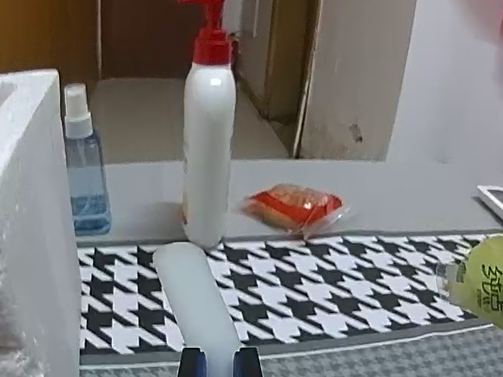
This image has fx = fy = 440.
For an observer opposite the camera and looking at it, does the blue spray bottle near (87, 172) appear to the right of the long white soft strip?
Yes.
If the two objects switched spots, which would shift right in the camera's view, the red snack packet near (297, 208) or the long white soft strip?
The long white soft strip.
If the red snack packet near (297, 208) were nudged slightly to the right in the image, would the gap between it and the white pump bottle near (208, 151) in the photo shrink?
No.
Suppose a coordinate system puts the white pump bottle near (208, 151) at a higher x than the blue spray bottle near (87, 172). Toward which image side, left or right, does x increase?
Right.
